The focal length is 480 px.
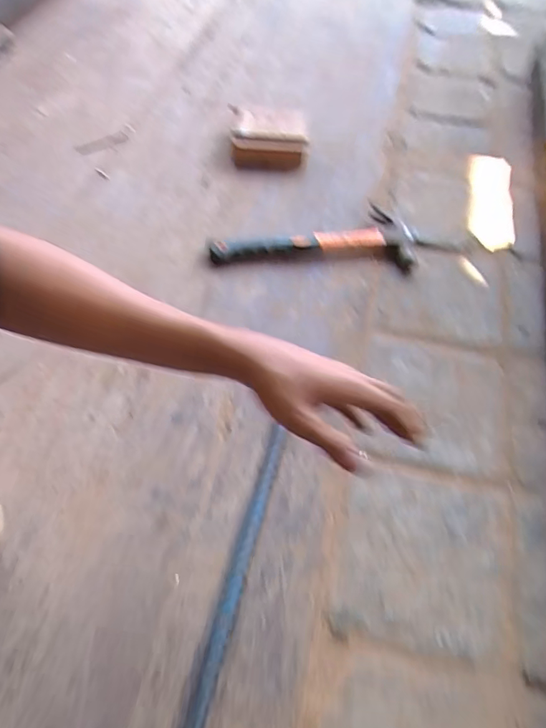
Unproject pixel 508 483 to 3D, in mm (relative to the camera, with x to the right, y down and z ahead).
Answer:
(286, 146, 581)

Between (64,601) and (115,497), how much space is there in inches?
4.58

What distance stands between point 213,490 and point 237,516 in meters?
0.046

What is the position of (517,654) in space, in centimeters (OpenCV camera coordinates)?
(24.8, 29.4, 48.6)

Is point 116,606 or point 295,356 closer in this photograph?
point 295,356

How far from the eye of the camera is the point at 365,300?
73.7 cm

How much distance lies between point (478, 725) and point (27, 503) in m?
0.525

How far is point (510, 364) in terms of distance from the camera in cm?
68.3

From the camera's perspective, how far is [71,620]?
0.493 m

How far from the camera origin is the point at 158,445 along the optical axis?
1.995 ft

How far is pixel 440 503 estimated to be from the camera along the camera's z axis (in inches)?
22.29

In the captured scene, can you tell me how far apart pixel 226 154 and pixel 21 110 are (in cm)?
45.0

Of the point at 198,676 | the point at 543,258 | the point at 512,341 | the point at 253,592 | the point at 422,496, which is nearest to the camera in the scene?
the point at 198,676

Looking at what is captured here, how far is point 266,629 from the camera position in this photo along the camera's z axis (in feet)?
1.618

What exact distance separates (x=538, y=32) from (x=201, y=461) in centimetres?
145.1

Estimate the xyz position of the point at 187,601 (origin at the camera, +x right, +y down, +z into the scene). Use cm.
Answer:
(-8.9, 24.8, 50.0)

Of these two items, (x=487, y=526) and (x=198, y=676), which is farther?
(x=487, y=526)

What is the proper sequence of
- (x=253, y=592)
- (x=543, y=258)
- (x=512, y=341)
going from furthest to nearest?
1. (x=543, y=258)
2. (x=512, y=341)
3. (x=253, y=592)

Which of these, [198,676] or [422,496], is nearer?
[198,676]

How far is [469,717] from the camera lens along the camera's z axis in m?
0.453

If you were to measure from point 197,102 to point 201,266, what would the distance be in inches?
20.80

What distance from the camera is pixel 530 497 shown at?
570 millimetres

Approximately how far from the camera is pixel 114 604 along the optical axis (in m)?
0.501
